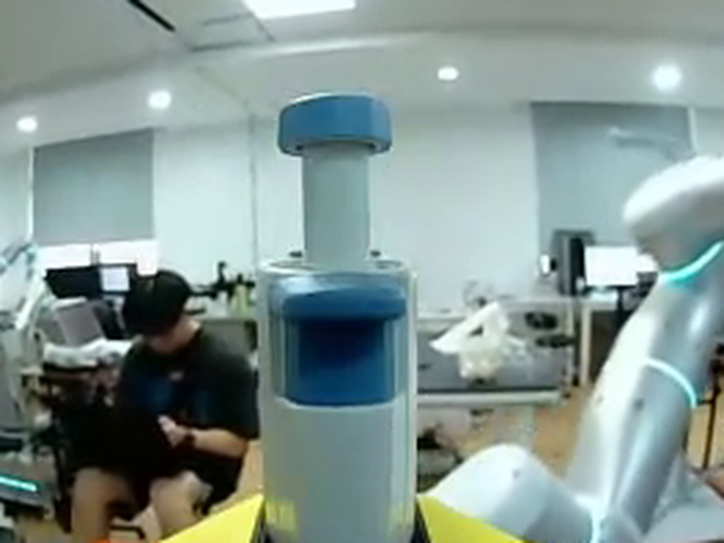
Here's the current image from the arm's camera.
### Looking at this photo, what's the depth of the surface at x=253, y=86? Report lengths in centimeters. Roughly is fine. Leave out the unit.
439

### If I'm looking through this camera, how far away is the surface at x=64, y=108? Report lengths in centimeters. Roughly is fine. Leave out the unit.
422

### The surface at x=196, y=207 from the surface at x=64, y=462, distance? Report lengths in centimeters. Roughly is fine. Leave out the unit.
336

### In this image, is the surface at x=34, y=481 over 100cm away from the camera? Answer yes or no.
yes

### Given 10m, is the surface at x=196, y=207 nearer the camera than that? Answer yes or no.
yes

